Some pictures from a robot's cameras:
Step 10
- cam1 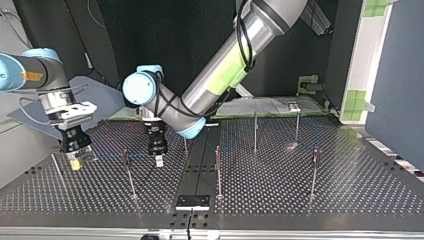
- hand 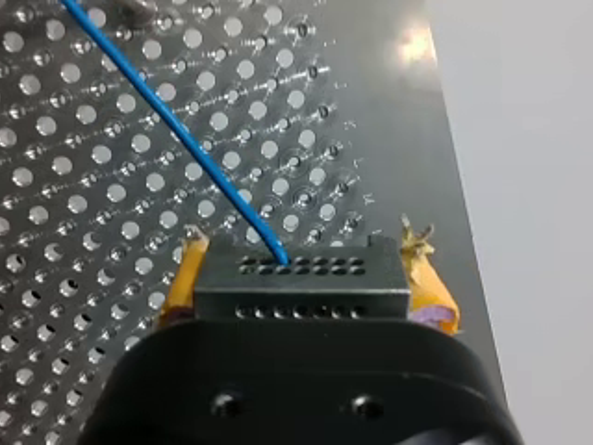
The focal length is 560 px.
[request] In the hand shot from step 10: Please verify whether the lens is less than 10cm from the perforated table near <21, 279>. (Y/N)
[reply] N
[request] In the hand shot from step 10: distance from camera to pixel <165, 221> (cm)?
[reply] around 31.4cm
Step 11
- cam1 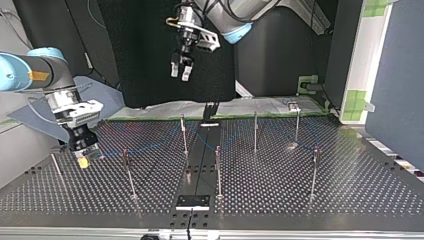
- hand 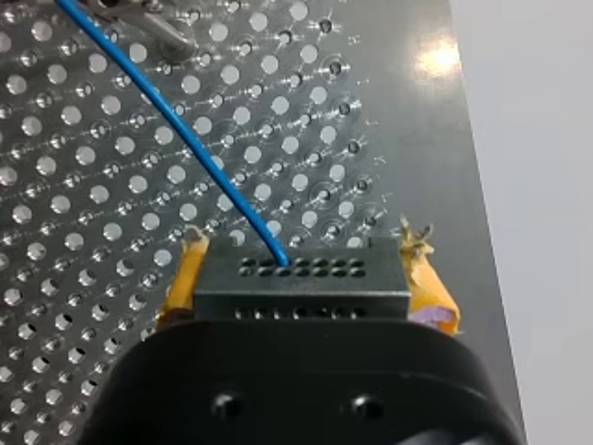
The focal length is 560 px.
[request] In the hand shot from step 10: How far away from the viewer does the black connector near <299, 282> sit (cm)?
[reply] around 10.7cm
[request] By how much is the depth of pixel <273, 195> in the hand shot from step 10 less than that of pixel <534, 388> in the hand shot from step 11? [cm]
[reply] 5.3cm
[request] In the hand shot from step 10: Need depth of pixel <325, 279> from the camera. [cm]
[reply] around 10.8cm
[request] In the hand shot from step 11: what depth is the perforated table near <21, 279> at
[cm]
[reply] around 32.2cm
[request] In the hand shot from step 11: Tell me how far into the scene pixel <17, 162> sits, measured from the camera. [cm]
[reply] around 30.8cm
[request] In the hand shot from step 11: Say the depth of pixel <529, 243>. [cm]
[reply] around 35.0cm
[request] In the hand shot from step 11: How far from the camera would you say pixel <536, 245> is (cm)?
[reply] around 35.1cm
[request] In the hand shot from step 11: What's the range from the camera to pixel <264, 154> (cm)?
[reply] around 31.3cm
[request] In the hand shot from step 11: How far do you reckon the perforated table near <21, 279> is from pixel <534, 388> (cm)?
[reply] around 33.0cm
